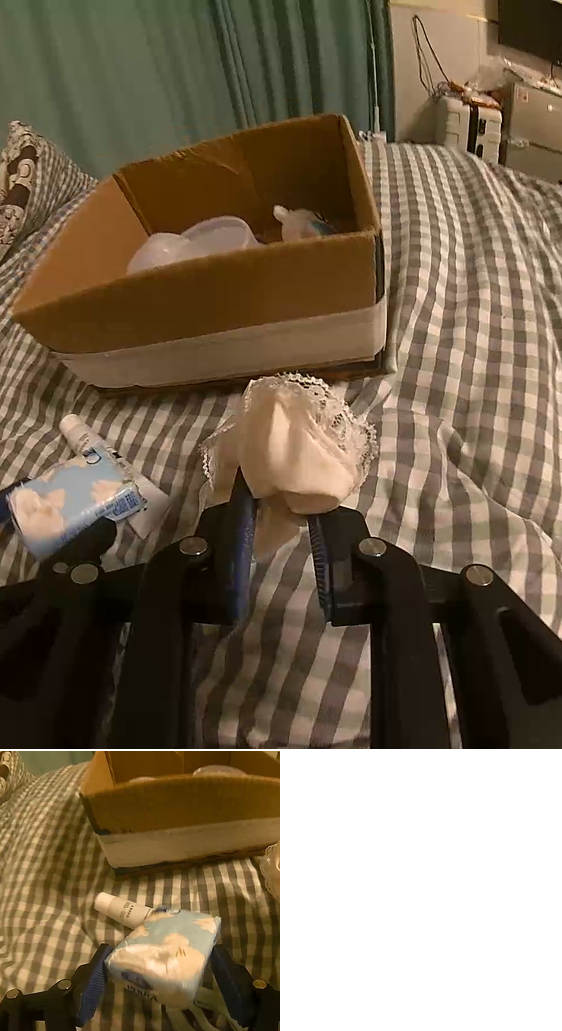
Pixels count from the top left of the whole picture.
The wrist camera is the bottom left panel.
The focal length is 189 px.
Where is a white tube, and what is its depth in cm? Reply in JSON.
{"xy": [122, 910], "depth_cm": 16.8}
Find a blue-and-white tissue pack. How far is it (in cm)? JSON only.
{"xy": [168, 953], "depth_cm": 9.6}
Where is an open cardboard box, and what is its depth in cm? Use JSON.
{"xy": [193, 812], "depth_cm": 13.6}
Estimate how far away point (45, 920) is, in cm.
17.1
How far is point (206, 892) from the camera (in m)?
0.187
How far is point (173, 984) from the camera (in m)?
0.083
